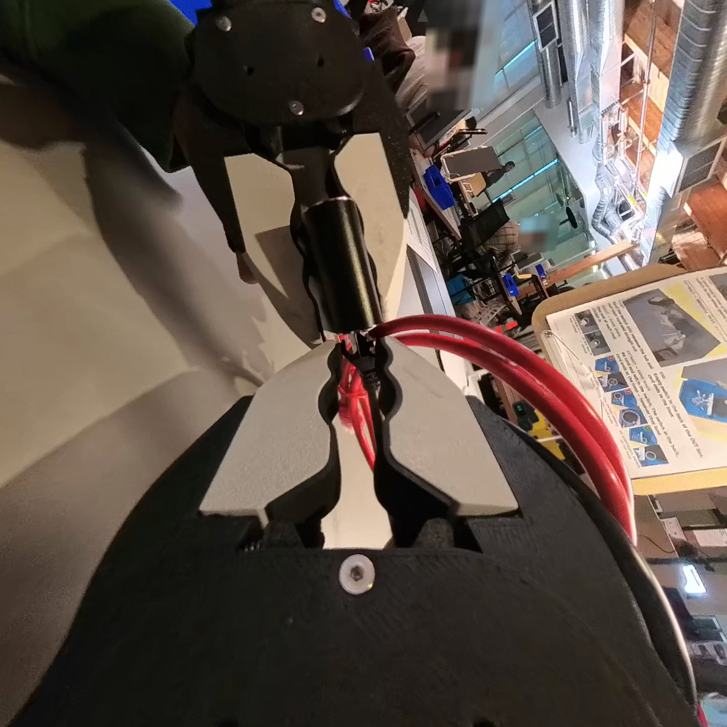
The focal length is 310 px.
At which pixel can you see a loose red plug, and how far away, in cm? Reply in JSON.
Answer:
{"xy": [350, 409], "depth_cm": 15.2}

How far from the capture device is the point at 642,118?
427.3 cm

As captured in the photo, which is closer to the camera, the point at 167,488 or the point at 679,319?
the point at 167,488

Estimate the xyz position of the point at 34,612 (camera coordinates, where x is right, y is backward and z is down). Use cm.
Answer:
(-11.8, -10.9, 8.9)

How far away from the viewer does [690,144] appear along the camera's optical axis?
2.986 meters

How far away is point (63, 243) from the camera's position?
0.518 feet

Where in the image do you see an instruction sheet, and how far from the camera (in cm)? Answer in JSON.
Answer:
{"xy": [645, 377], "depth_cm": 46.7}

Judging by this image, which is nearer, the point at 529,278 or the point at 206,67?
the point at 206,67

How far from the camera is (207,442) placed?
0.259ft

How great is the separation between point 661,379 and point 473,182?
5.125 meters

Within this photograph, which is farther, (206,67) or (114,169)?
(114,169)

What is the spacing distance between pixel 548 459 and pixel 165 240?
9.60 inches

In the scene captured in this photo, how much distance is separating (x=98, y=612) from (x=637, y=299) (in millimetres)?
686

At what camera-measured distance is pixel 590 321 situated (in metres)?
0.522

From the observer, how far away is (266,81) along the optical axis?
0.129 meters

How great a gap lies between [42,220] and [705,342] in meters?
0.732

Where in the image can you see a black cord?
(367, 375)

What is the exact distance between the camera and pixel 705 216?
415.3cm

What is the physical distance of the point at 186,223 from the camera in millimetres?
222

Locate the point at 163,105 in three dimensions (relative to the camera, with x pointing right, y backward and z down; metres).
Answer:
(-0.117, -0.178, -0.151)
